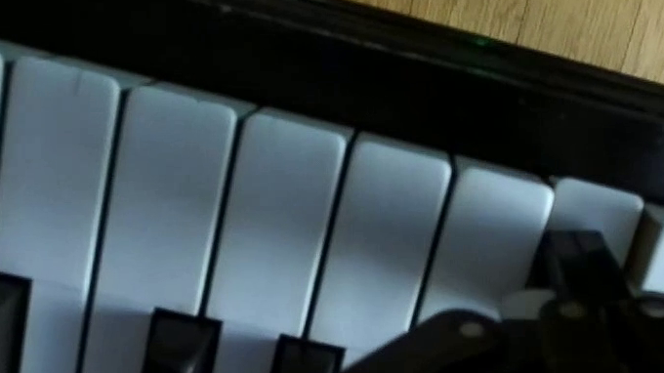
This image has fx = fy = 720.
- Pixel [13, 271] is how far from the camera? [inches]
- Estimated at 6.7 in.
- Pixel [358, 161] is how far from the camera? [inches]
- Estimated at 6.1 in.
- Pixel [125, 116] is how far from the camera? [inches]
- Estimated at 6.2 in.
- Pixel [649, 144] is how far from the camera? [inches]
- Estimated at 6.5 in.
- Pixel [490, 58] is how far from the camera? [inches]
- Estimated at 7.1 in.
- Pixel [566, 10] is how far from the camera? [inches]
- Estimated at 34.0 in.
